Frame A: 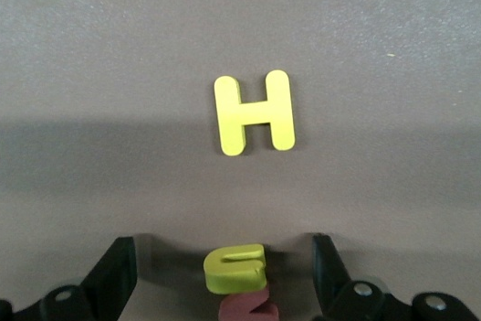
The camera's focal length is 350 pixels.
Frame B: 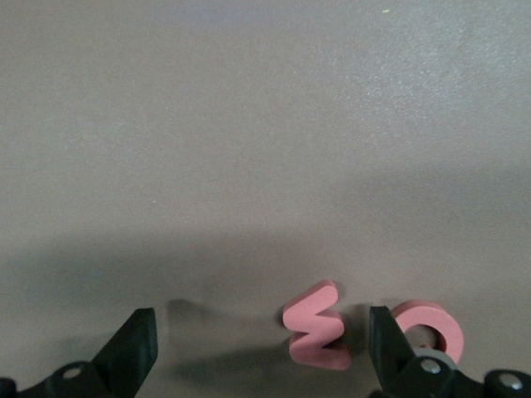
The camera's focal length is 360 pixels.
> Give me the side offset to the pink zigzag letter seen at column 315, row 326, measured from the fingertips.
right by 2.3 cm
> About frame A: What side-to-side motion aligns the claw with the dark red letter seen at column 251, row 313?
right by 1.2 cm
